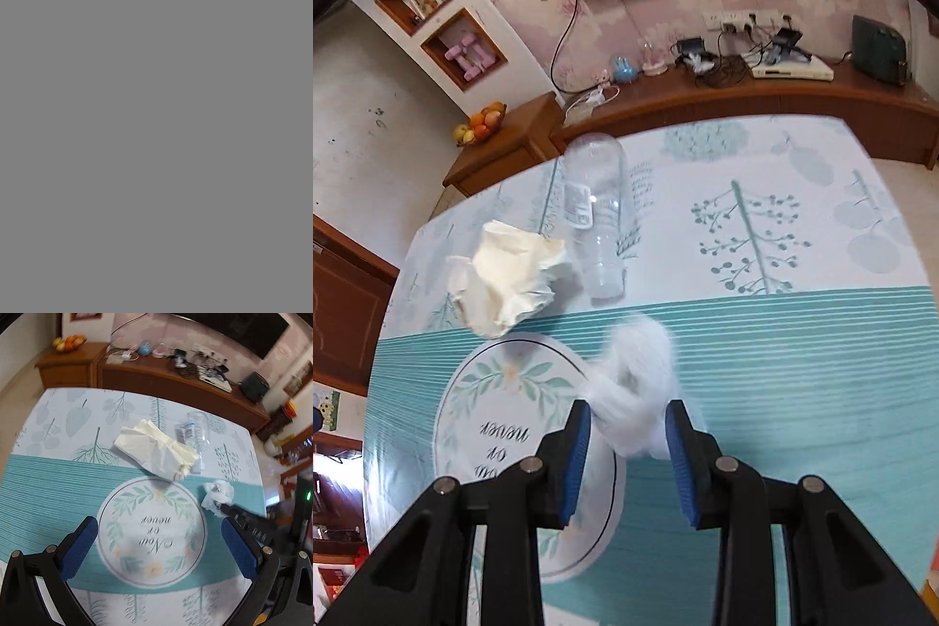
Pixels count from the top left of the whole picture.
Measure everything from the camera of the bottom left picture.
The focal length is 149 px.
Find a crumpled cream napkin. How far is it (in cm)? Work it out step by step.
Location: (155, 450)
Endpoints: (121, 428), (189, 471)
Size in the image = sqrt((189 - 121)^2 + (471 - 428)^2) = 80 px
True size ≈ 13.9 cm
Distance from the camera = focal length * true size / size in the image = 149 * 13.9 / 80 = 25.9 cm
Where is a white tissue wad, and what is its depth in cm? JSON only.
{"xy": [218, 495], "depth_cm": 25.4}
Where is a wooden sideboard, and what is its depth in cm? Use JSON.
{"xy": [148, 376], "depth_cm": 92.6}
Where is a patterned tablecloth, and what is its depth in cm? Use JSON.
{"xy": [45, 486], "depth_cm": 21.0}
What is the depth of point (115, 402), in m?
0.314
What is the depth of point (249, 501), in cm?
31.9
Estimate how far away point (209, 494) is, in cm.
26.6
